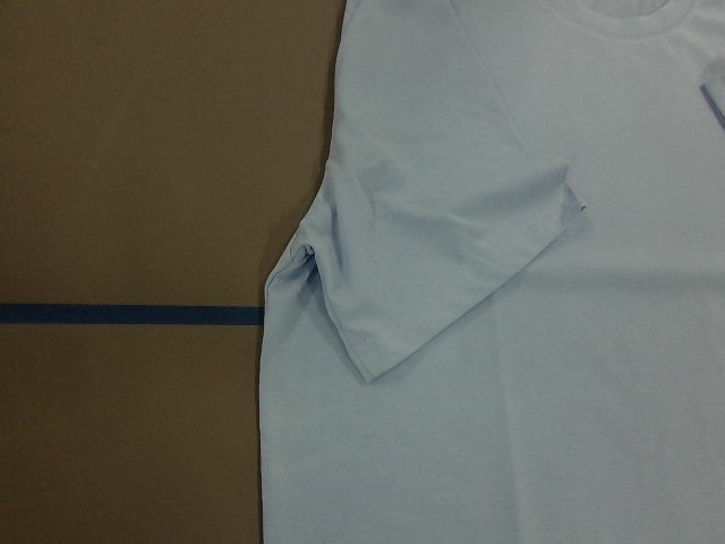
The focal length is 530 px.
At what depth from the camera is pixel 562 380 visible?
31.8cm

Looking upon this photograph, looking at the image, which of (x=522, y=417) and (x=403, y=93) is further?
(x=403, y=93)

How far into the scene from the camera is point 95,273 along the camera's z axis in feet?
0.898

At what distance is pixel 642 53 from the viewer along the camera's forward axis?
0.394 meters

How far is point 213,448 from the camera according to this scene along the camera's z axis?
268mm

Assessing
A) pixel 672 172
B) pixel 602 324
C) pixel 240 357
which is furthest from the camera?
pixel 672 172

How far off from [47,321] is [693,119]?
17.60 inches

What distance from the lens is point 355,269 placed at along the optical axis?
0.299 m

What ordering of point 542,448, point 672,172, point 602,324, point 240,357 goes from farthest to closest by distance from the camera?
point 672,172 → point 602,324 → point 542,448 → point 240,357

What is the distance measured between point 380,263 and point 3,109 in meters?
0.220

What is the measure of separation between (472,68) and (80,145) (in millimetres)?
247

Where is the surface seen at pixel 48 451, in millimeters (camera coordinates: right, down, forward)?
(-151, 84, 251)

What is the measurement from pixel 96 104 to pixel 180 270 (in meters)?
0.105

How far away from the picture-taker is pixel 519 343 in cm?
31.7

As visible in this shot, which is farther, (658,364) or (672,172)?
(672,172)

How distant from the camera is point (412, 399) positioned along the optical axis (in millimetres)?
295

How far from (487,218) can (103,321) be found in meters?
0.227

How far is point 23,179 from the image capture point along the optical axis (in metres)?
0.276

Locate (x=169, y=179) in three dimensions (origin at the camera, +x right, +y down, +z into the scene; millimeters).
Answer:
(-108, -53, 293)

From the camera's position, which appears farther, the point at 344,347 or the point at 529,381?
the point at 529,381

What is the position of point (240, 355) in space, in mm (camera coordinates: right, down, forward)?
(-65, 43, 281)

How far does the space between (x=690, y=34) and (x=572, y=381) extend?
29.8cm

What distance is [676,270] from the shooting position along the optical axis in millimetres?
355
